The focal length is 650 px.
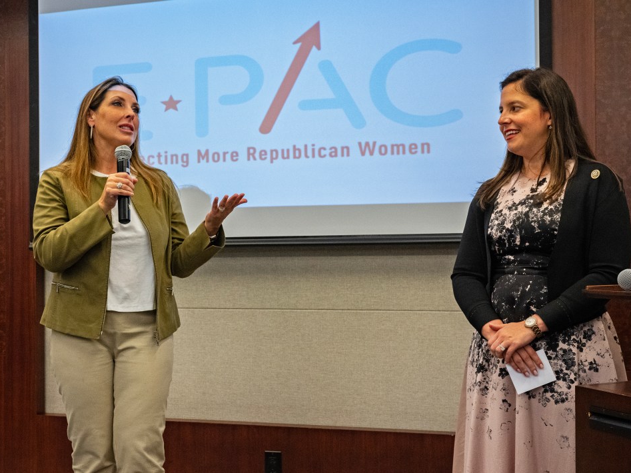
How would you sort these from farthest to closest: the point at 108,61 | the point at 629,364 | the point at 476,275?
the point at 108,61
the point at 629,364
the point at 476,275

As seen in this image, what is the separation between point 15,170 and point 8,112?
276mm

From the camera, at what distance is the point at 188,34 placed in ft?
9.65

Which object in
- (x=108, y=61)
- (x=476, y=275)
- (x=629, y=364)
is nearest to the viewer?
(x=476, y=275)

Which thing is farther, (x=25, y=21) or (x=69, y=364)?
(x=25, y=21)

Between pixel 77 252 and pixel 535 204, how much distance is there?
133 cm

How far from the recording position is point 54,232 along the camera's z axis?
1.96 m

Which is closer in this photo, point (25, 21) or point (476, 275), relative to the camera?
point (476, 275)

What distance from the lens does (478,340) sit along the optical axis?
72.4 inches

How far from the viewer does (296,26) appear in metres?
2.83

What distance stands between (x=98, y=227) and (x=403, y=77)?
1441 millimetres

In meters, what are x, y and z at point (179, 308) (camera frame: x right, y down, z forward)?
(-0.62, 0.33, 2.95)

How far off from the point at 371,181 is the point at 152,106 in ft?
3.55

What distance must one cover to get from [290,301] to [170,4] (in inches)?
57.5

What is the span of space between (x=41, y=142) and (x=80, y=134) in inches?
42.3

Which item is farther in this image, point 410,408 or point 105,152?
point 410,408

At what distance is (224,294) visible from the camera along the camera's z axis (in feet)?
9.54

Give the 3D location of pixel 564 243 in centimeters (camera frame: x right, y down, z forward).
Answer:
(66, 2, 170)

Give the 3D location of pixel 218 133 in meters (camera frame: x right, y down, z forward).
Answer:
(-0.43, -0.46, 2.91)

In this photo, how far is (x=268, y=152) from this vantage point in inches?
112

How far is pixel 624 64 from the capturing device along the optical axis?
248cm

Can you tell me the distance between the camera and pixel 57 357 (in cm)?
199

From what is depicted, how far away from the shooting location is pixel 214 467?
2849 millimetres
